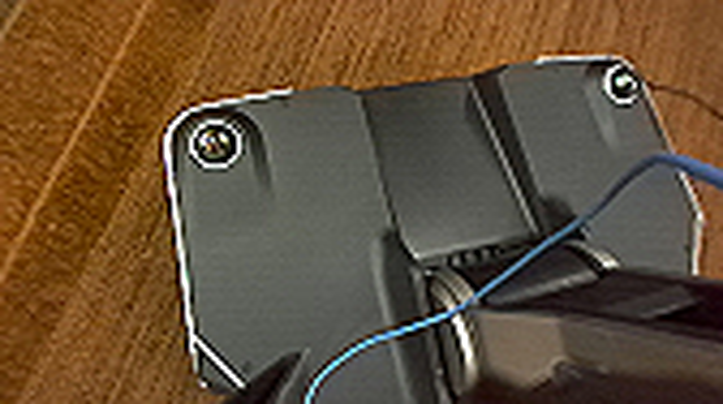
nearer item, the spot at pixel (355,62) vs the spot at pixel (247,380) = the spot at pixel (247,380)
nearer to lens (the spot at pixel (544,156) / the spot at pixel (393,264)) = the spot at pixel (393,264)
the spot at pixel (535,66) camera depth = 52.3 cm
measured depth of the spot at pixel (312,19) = 75.0 cm
